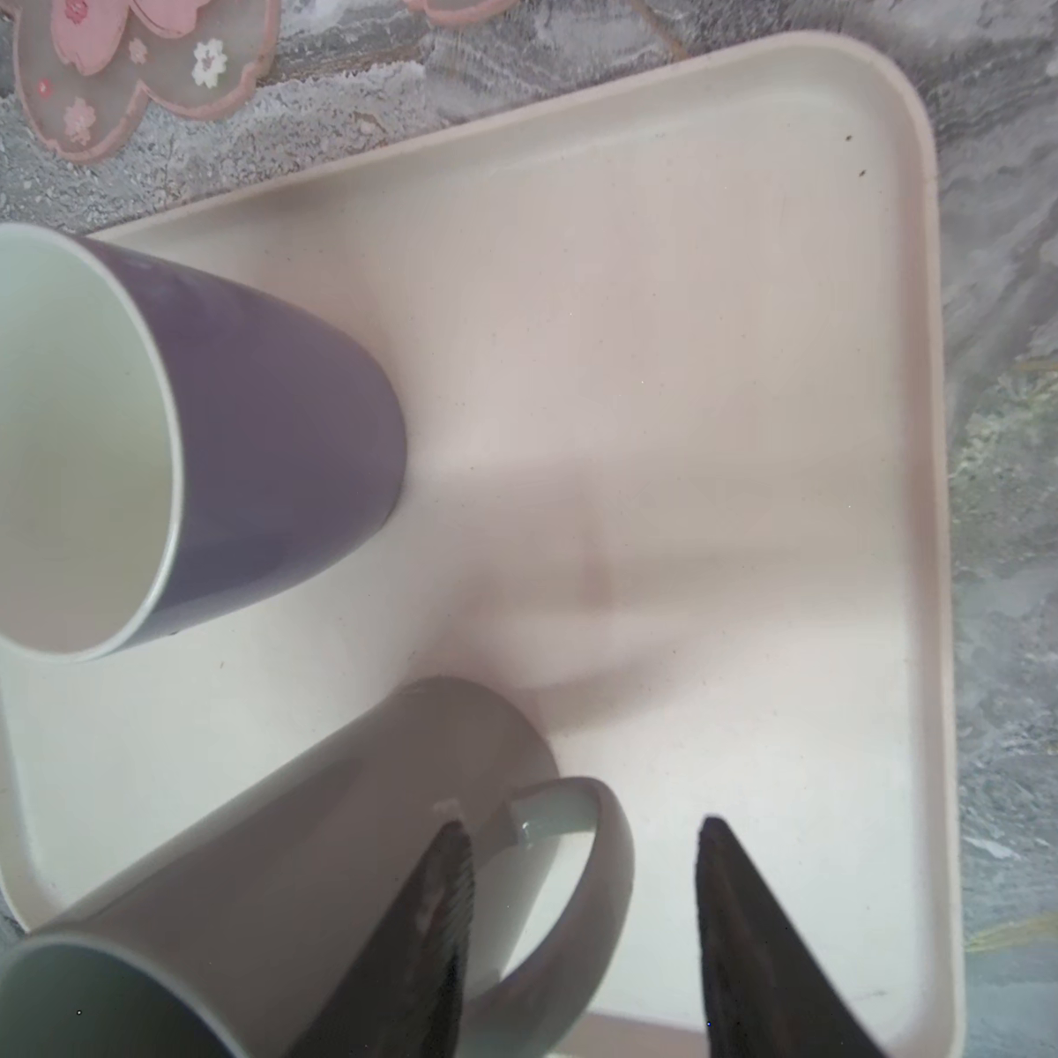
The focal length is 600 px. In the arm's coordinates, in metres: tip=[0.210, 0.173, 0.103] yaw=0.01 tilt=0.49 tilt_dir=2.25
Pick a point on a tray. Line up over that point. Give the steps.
Tray: at (781, 368)
Going straight down, the gripper lands at: (665, 666)
Error right in the image ≈ 0.031 m
Error up in the image ≈ 0.081 m
Image right, in the arm's axes = (cos(yaw), sin(yaw)) = (cos(0.01), sin(0.01)) = (1.000, 0.010)
Image up, in the arm's axes = (-sin(yaw), cos(yaw)) = (-0.010, 1.000)
Move = error right × image right + error up × image up = 0.031 × (1.000, 0.010) + 0.081 × (-0.010, 1.000) = (0.030, 0.081) m
New position = tip + move = (0.210, 0.173) + (0.030, 0.081) = (0.240, 0.254) m
Distance to move = √(0.030² + 0.081²) = 0.086 m
Already lined up (within 0.02 m)? 0.086 ≥ 0.02, so no
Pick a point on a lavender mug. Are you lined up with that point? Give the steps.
Lavender mug: at (268, 432)
Going straight down, the gripper lands at: (665, 666)
Error right in the image ≈ -0.079 m
Error up in the image ≈ 0.064 m
Image right, in the arm's axes = (cos(yaw), sin(yaw)) = (cos(0.01), sin(0.01)) = (1.000, 0.010)
Image up, in the arm's axes = (-sin(yaw), cos(yaw)) = (-0.010, 1.000)
Move = error right × image right + error up × image up = -0.079 × (1.000, 0.010) + 0.064 × (-0.010, 1.000) = (-0.080, 0.063) m
New position = tip + move = (0.210, 0.173) + (-0.080, 0.063) = (0.130, 0.236) m
Distance to move = √((-0.080)² + 0.063²) = 0.102 m
Lined up (within 0.02 m)? 0.102 ≥ 0.02, so no
